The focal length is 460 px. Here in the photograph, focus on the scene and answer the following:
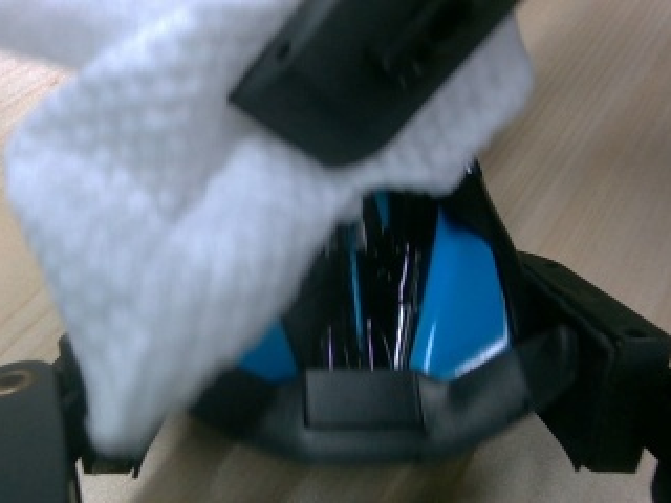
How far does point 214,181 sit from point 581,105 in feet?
0.444

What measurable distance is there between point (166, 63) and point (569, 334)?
0.065 metres

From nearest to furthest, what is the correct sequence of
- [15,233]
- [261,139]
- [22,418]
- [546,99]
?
1. [22,418]
2. [261,139]
3. [15,233]
4. [546,99]

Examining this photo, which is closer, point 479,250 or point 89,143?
point 89,143

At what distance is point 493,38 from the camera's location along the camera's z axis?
76mm

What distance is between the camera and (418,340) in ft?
0.238

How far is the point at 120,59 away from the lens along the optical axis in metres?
0.057

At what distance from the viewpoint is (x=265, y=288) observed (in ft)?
0.195

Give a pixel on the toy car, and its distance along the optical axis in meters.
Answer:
(451, 304), 0.080 meters

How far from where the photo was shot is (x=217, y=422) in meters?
0.065

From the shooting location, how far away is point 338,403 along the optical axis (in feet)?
0.218

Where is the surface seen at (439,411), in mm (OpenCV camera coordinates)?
(15, 23, 66)

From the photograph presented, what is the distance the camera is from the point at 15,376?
0.171ft

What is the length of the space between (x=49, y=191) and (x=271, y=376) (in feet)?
0.134

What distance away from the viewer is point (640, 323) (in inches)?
2.67

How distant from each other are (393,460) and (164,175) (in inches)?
1.95

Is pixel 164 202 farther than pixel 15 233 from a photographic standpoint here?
No

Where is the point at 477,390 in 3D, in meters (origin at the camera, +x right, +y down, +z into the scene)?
(0.020, 0.020, 0.066)
